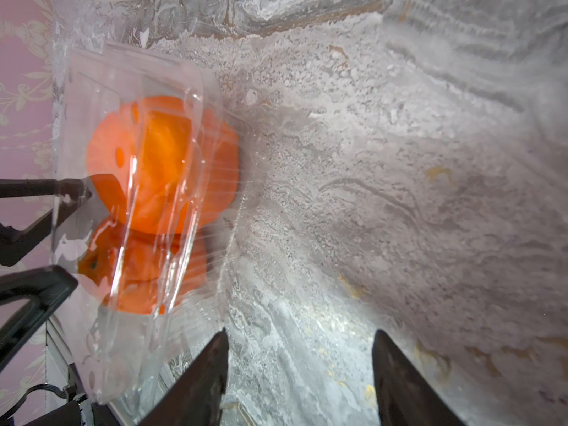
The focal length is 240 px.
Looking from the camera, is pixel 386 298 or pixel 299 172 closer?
pixel 386 298

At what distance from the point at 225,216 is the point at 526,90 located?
0.17m

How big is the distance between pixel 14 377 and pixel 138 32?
702 mm

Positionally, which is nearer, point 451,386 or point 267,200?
point 451,386

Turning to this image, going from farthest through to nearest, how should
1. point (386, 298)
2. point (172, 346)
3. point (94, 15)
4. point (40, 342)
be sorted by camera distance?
point (40, 342), point (94, 15), point (172, 346), point (386, 298)

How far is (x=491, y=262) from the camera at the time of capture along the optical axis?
0.09 metres

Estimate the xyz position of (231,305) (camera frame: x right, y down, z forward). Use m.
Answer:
(-0.038, 0.062, 0.177)

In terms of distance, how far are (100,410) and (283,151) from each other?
417 mm

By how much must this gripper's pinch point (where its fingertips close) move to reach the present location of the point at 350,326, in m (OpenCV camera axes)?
(0.028, 0.005, 0.025)

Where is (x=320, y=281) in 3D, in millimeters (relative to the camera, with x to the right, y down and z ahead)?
(20, 35, 131)

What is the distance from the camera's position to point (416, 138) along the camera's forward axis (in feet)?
0.33

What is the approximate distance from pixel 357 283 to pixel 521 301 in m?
0.06

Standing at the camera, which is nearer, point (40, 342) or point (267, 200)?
point (267, 200)

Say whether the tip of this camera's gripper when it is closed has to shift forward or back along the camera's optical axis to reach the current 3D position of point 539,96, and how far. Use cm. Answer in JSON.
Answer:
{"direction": "back", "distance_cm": 1.9}

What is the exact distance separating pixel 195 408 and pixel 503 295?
4.28 inches

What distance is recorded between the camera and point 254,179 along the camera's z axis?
0.16 meters

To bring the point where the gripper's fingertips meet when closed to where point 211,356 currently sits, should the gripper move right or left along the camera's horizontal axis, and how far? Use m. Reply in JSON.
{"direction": "left", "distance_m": 0.030}

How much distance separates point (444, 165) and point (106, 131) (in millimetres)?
173

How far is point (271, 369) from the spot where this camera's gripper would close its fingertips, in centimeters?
7.4

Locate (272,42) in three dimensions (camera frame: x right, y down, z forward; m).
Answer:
(-0.007, -0.099, 0.147)

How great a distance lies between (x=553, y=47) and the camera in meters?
0.07

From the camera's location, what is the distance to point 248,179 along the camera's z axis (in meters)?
0.16

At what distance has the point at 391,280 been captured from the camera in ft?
0.35

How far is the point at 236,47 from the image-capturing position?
16.7 cm

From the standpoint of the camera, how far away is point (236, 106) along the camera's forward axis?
0.552 ft

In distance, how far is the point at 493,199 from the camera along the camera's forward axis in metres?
0.09

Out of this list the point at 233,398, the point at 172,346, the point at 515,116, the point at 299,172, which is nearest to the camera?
the point at 515,116
